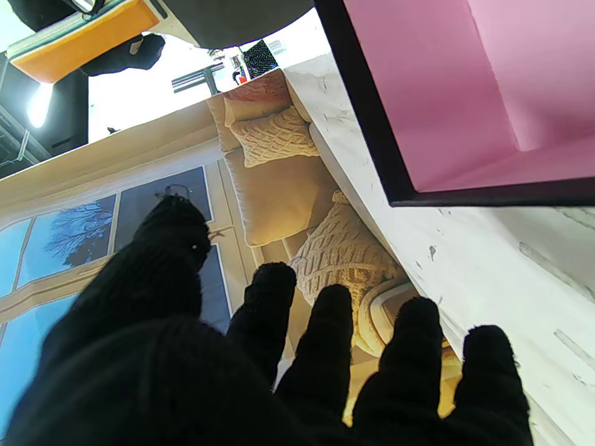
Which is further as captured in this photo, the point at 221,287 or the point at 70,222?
the point at 70,222

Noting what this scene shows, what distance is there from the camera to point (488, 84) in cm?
17.3

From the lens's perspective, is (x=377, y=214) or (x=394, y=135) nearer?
(x=394, y=135)

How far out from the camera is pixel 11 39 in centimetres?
95.0

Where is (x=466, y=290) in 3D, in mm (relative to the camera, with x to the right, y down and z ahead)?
(149, 59, 303)

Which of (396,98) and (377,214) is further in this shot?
(377,214)

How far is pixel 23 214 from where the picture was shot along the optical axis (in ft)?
2.75

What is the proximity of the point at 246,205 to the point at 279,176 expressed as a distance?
107mm

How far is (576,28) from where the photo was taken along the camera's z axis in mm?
128

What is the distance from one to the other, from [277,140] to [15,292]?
0.66 metres

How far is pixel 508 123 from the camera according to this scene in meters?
0.17

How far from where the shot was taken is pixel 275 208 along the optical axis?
2.254ft

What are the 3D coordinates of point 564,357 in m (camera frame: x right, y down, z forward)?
(0.165, 0.083, 0.212)

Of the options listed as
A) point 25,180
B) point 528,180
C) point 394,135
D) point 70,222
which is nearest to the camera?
point 528,180

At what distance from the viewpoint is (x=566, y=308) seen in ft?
0.63

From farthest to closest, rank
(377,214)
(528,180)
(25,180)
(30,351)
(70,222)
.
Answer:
(25,180), (70,222), (30,351), (377,214), (528,180)

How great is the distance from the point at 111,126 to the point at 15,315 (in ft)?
11.48

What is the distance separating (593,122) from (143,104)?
4.12 metres

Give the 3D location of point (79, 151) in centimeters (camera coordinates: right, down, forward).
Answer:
(-63.1, -20.7, 95.5)

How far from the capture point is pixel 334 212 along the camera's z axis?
0.66 m

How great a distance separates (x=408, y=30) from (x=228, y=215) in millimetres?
565

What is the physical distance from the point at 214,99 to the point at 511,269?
0.90 m

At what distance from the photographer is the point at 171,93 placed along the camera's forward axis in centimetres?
365.4
